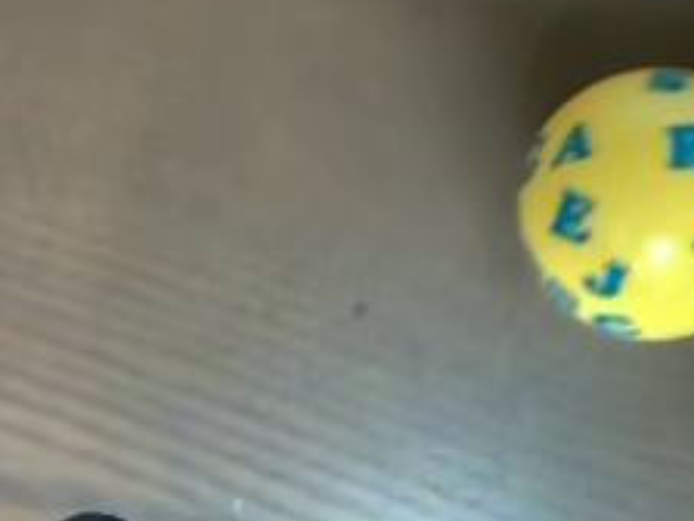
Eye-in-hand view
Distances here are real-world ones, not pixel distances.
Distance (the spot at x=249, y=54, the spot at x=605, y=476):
155 millimetres
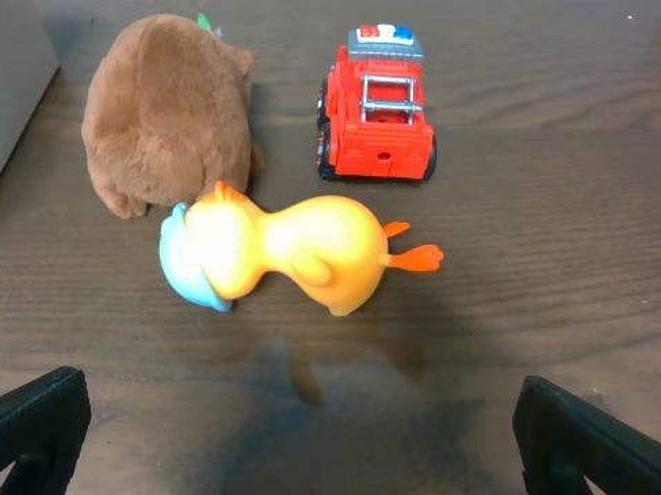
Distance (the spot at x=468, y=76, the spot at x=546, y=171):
103 millimetres
